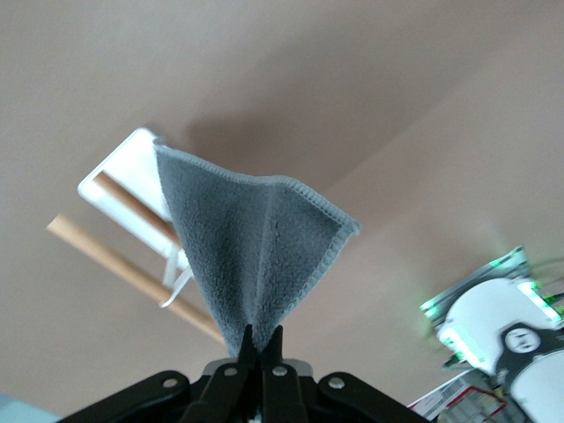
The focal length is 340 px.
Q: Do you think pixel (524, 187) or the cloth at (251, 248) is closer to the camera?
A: cloth at (251, 248)
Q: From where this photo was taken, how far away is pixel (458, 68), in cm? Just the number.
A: 40.9
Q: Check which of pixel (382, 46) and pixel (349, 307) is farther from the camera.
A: pixel (349, 307)
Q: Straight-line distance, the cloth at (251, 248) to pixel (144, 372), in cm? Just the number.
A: 47.8
